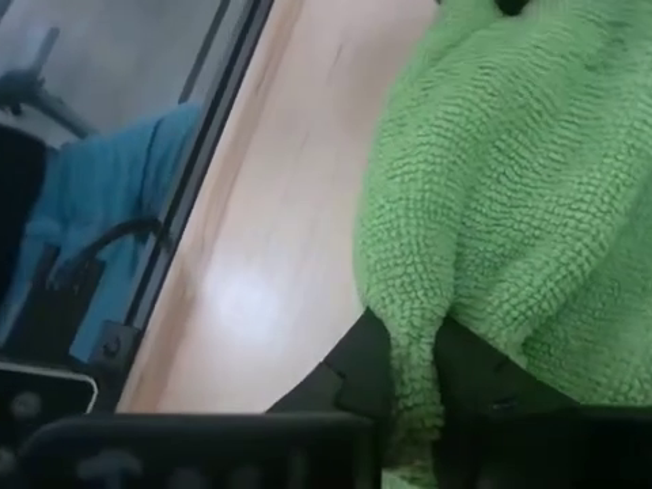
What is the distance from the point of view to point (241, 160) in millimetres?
189

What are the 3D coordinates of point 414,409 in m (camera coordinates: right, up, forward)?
(0.017, -0.031, 0.081)

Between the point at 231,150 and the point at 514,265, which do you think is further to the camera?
the point at 231,150

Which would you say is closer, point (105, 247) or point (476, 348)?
point (476, 348)

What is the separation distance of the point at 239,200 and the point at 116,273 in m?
0.063

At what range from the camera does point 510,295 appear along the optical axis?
90mm

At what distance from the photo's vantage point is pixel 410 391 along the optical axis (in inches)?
3.23

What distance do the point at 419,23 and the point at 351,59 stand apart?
2.9 centimetres

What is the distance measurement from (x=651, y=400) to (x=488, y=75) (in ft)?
0.253

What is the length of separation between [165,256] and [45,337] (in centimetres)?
5.3

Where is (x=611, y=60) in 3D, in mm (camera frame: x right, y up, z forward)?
(68, 44, 100)

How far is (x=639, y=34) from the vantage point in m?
0.098

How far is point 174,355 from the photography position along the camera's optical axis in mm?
170

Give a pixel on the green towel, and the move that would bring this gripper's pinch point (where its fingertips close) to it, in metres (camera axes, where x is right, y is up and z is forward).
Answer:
(395, 294), offset (-0.003, 0.008, -0.017)

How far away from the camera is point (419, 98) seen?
107 mm

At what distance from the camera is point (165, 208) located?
0.683 ft

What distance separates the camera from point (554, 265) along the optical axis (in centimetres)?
8.8

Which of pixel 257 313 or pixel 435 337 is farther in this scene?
pixel 257 313
